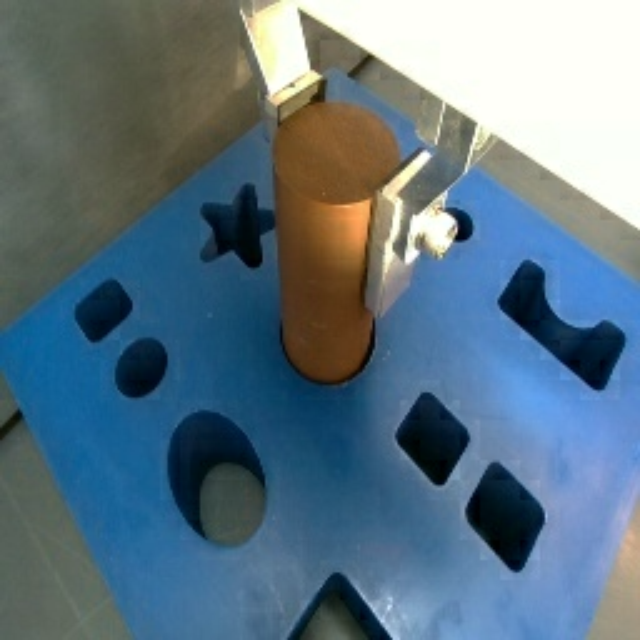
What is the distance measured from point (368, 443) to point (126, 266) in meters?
0.134

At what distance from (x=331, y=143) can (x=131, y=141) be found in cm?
17.8

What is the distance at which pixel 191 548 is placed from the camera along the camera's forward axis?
0.139 m

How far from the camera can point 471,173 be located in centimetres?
22.0

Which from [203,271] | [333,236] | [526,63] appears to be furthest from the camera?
[203,271]

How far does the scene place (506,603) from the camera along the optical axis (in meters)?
0.131

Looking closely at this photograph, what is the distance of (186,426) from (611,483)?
6.61 inches

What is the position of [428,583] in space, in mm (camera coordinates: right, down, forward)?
(40, 68, 134)

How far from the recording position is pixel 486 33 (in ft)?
0.231

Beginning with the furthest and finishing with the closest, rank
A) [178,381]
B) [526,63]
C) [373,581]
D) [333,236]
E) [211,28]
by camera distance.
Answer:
[211,28], [178,381], [373,581], [333,236], [526,63]

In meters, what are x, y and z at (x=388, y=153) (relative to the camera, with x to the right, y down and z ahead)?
(0.023, -0.039, 0.120)

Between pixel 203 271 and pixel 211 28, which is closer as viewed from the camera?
pixel 203 271

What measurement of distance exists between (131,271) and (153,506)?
0.296 ft

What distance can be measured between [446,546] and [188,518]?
0.324 feet

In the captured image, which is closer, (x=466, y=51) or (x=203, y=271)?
(x=466, y=51)

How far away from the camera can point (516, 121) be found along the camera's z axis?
0.072 metres

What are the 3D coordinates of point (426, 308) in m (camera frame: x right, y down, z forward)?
(0.053, -0.005, 0.182)

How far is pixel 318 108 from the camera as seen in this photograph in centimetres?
13.0

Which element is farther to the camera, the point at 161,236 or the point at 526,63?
the point at 161,236

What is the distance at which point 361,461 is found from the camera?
15.2cm

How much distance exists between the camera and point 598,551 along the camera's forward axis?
0.138 meters

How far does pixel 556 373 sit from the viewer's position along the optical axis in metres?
0.167

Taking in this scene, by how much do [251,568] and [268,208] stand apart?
132 millimetres
